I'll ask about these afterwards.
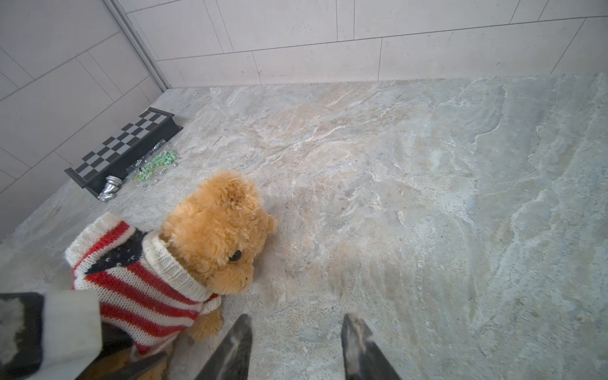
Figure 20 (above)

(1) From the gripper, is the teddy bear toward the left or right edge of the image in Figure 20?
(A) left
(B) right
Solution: (A)
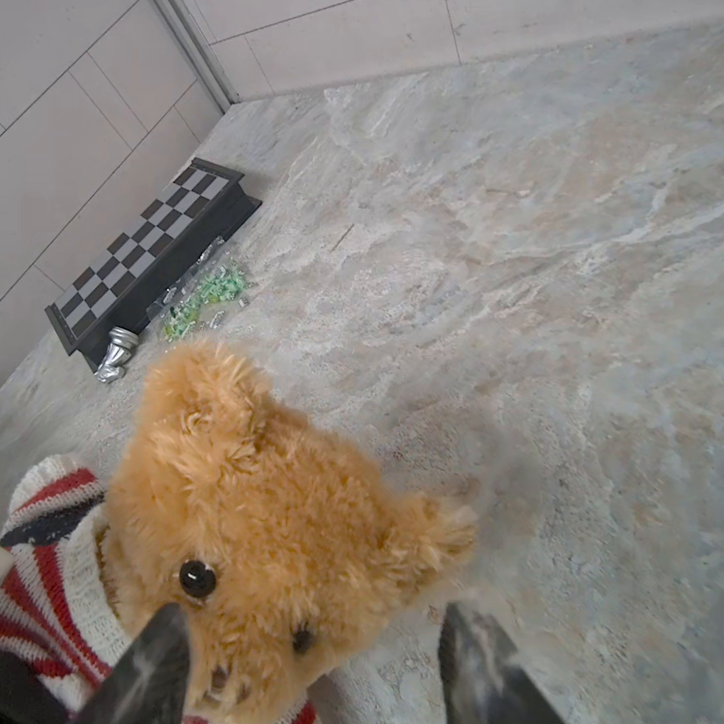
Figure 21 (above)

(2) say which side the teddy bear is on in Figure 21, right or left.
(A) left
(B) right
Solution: (A)
